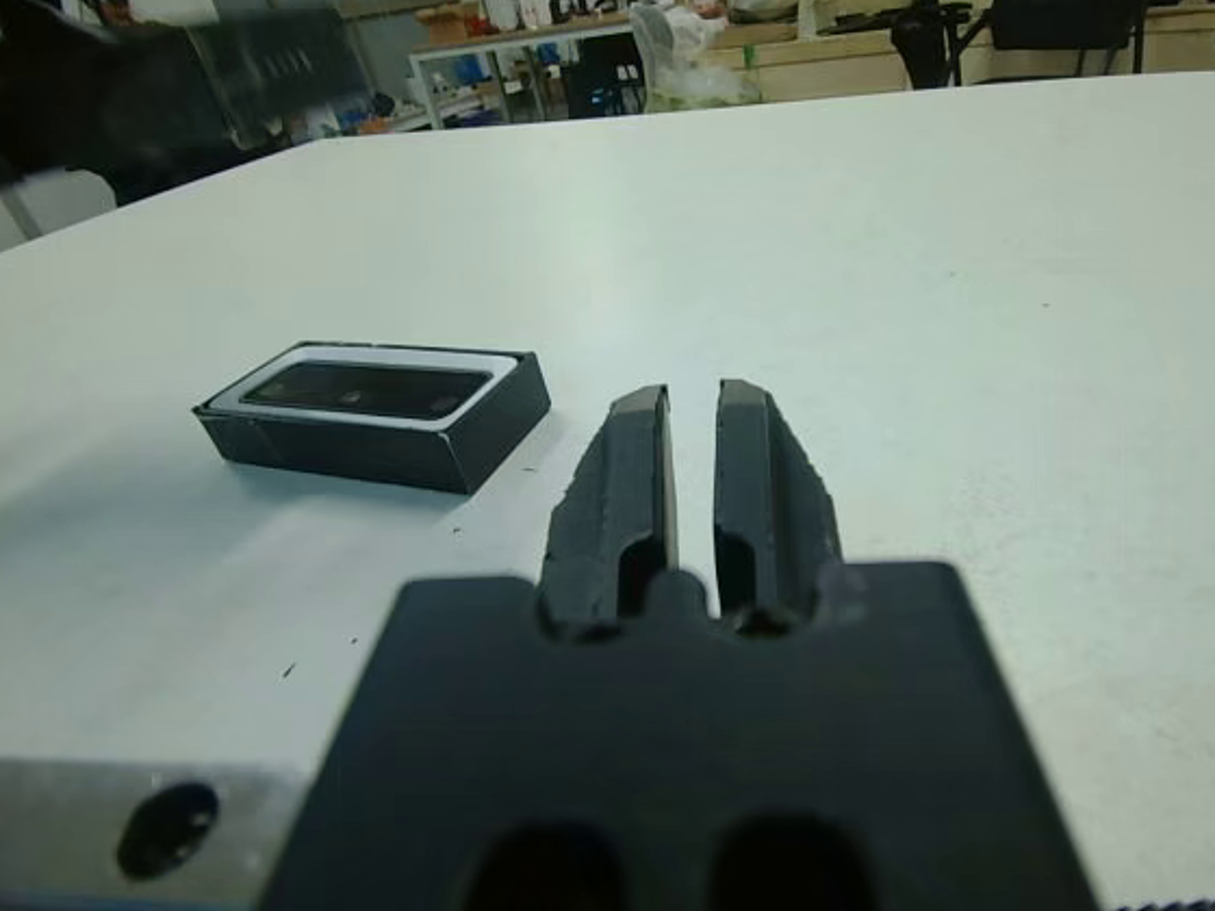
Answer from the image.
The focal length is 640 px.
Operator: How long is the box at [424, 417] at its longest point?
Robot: The longest measurement of the box at [424, 417] is around 114 millimetres.
